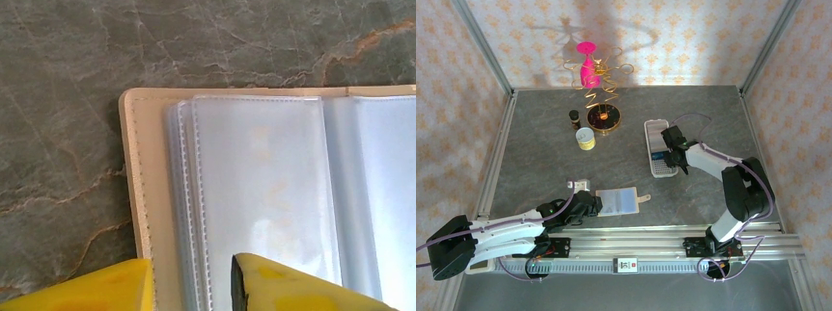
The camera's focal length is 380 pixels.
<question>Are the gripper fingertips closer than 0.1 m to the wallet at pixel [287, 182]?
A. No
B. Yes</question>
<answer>B.</answer>
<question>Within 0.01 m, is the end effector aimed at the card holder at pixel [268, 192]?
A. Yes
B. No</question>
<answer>B.</answer>
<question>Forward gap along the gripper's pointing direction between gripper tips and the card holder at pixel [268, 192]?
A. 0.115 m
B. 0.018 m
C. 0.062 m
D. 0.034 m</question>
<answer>D.</answer>
